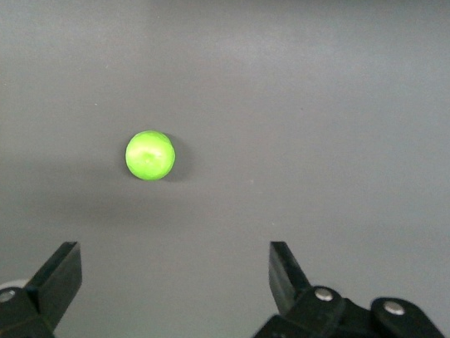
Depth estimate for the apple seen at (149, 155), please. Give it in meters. Somewhere near 0.475 meters.
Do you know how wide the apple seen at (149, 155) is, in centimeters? Probably around 7.7 centimeters.
